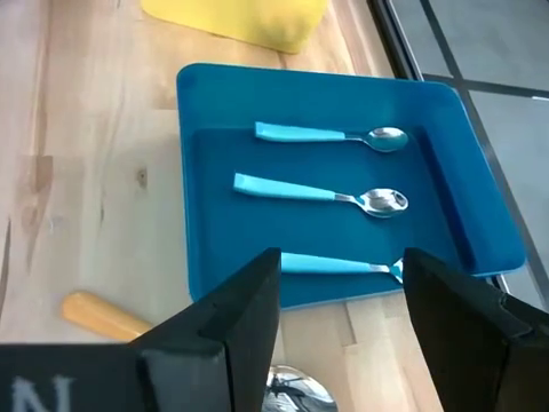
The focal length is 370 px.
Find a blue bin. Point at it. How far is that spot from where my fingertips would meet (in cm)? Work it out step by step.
Where the fingertips would meet: at (352, 266), depth ~ 10.9 cm
Blue bin: at (209, 263), depth ~ 28.0 cm
Ahead = object depth - fingertip depth = 28.0 - 10.9 = 17.1 cm
Right of the fingertips ~ -9.1 cm
Down from the fingertips ~ 2.8 cm
Straight-line distance = sqrt(ahead**2 + right**2 + down**2) = sqrt(17.1**2 + (-9.1)**2 + 2.8**2) = 19.6 cm
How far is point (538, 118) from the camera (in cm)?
194.5
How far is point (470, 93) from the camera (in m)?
1.862
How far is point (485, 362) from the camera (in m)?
0.068
